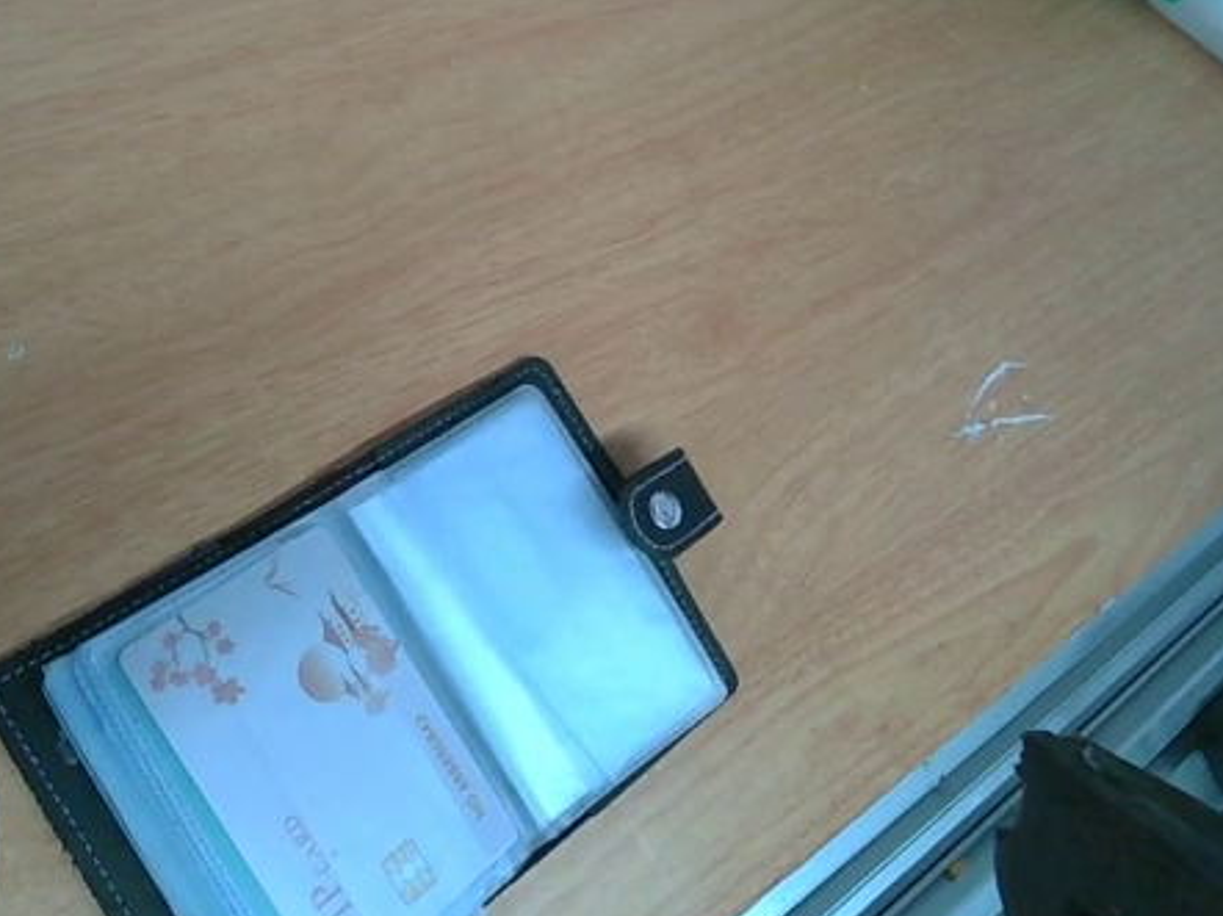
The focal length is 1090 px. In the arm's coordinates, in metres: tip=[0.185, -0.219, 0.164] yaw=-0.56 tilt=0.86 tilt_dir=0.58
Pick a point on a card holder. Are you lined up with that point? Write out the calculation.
Card holder: at (302, 748)
Where the gripper would land if lowered vertically: (192, 766)
Gap right in the picture ≈ 0.023 m
Gap up in the picture ≈ 0.004 m
Picture right, in the arm's axes = (cos(yaw), sin(yaw)) = (cos(-0.56), sin(-0.56)) = (0.847, -0.531)
Picture up, in the arm's axes = (-sin(yaw), cos(yaw)) = (0.531, 0.847)
Move = gap right * picture right + gap up * picture up = 0.023 * (0.847, -0.531) + 0.004 * (0.531, 0.847) = (0.022, -0.009) m
New position = tip + move = (0.185, -0.219) + (0.022, -0.009) = (0.207, -0.228) m
Length of the move = sqrt(0.022^2 + (-0.009)^2) = 0.024 m
Lined up (within 0.02 m)? 0.024 >= 0.02, so no
